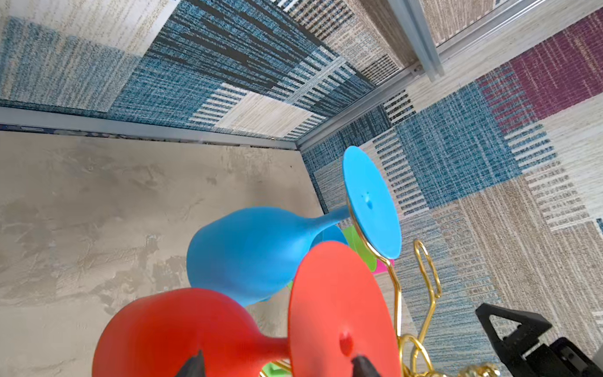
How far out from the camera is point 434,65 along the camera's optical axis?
618 millimetres

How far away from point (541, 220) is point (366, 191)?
638mm

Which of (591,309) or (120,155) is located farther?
(591,309)

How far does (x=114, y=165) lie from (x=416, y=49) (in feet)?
1.658

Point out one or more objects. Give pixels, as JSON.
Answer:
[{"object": "blue wine glass", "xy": [251, 254]}, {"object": "red wine glass", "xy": [170, 350]}]

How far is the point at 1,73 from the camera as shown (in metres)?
0.291

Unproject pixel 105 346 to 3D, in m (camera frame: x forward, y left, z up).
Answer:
(0.159, 0.115, -0.087)

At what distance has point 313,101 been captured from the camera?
70.0 centimetres

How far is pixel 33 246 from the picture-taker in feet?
0.913

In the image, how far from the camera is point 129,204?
37.9cm

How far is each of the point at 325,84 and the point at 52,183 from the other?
0.517m

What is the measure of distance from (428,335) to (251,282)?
0.708 metres

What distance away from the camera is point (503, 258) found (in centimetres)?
68.4

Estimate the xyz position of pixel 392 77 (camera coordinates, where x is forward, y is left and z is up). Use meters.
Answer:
(0.763, -0.220, 0.253)

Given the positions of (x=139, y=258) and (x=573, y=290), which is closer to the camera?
(x=139, y=258)

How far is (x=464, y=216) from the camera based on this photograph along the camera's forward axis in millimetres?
718

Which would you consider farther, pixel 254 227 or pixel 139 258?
pixel 139 258

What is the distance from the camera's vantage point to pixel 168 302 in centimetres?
16.1
